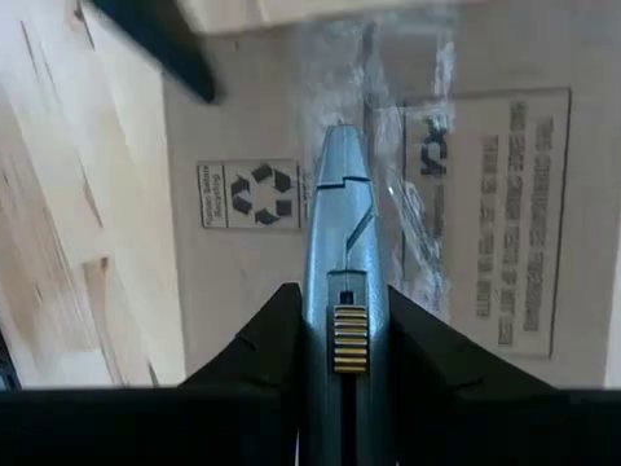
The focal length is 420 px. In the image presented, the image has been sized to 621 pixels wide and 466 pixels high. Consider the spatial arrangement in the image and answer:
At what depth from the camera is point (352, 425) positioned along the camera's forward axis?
78 millimetres

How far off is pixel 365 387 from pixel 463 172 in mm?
98

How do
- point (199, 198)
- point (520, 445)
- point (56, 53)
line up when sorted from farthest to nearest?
point (56, 53)
point (199, 198)
point (520, 445)

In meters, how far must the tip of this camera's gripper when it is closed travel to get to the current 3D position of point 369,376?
0.031

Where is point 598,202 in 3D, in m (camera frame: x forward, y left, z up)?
(0.141, -0.096, 0.010)

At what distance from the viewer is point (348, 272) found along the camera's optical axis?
85 millimetres

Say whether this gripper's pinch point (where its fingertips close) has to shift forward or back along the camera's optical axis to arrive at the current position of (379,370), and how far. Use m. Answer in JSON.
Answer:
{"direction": "back", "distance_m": 0.029}

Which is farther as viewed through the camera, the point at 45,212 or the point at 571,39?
the point at 45,212

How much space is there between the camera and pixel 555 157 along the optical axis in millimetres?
142

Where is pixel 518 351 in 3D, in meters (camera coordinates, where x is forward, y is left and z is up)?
(0.155, -0.076, -0.043)

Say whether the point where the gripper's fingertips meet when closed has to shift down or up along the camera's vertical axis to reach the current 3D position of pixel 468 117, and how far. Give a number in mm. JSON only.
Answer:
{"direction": "up", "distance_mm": 58}

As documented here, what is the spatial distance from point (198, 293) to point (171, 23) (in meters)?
0.109

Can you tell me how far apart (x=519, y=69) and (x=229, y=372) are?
5.35 inches

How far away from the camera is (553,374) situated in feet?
0.504

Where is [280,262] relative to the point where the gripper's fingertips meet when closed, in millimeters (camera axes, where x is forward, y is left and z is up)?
(63, 20, 6)

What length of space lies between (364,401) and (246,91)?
0.126 meters

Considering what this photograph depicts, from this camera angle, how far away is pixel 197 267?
0.182 meters

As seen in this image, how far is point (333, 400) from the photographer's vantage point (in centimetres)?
7.8

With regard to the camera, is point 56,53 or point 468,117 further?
point 56,53

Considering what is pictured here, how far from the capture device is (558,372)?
15.3 centimetres

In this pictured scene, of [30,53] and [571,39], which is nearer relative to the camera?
[571,39]

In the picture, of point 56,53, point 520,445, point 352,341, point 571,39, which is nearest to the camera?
point 520,445

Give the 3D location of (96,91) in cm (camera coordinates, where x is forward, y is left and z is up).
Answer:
(30.9, 16.0, 10.6)

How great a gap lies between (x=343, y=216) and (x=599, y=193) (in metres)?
0.103

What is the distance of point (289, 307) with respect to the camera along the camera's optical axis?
0.087 m

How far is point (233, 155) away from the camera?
169 millimetres

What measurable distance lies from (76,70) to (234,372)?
32.9 centimetres
